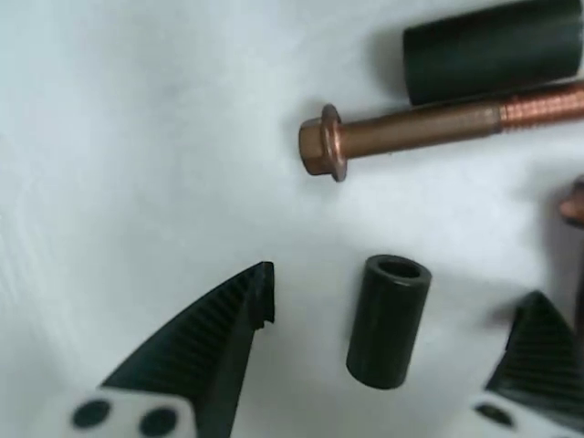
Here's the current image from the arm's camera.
What is the direct line distance between the copper bolt at pixel (411, 131) and the short black sleeve at pixel (388, 318)?
50 mm
How much distance separates the camera from the copper bolt at pixel (411, 131)?
98 mm
How far into the scene is the short black sleeve at pixel (388, 318), counting from the camera?
111 mm
closer to camera: the point at (53, 83) or the point at (502, 59)?
the point at (502, 59)
Does the camera see the point at (399, 297) from a shorter distance than the point at (548, 46)? Answer yes or no.
no
How far off is the point at (472, 34) from whoever took this picture?
85 mm
What's the z-distance of the point at (73, 171) from the camera?
148 mm
what's the real distance the point at (548, 46) to the point at (300, 201)
69 mm
